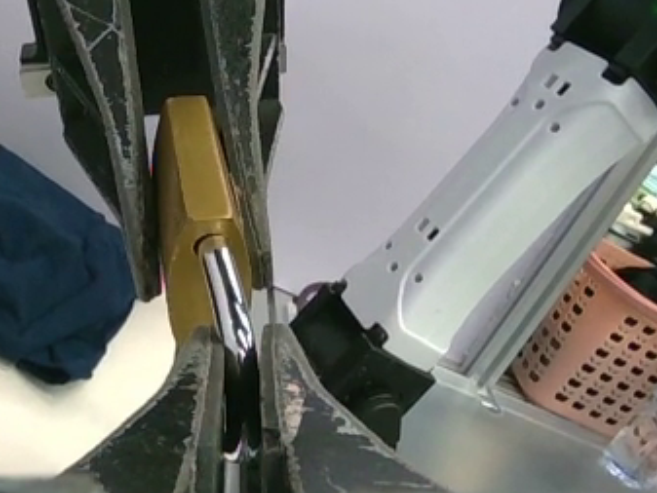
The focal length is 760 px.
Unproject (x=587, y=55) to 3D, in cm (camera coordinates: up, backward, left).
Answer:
(10.2, -42.0, -13.8)

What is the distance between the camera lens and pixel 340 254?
0.800m

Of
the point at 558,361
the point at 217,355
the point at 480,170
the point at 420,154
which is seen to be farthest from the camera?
the point at 558,361

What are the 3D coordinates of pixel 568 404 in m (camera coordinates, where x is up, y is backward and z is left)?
(-0.173, -0.863, -0.261)

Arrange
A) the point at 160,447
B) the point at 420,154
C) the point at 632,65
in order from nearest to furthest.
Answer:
the point at 160,447
the point at 632,65
the point at 420,154

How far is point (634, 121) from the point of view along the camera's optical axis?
0.416 meters

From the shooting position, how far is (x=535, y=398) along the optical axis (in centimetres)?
87.0

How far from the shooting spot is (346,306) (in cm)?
46.4

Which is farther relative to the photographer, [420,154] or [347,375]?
[420,154]

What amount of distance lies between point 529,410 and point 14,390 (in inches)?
22.24

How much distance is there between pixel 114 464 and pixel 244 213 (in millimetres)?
92

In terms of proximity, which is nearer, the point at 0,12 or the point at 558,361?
the point at 0,12

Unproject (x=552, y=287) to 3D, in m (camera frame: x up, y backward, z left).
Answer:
(-0.042, -0.806, -0.228)

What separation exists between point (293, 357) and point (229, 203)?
3.7cm

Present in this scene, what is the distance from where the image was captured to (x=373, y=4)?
0.691m

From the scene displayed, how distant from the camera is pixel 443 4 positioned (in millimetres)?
699

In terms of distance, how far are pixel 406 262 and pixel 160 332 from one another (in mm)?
265

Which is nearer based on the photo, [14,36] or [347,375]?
[347,375]

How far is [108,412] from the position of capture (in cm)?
50.8

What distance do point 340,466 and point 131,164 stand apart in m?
0.103

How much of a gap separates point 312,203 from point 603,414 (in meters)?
0.402

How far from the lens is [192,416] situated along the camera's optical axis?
0.096 meters

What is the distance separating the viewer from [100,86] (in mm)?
165
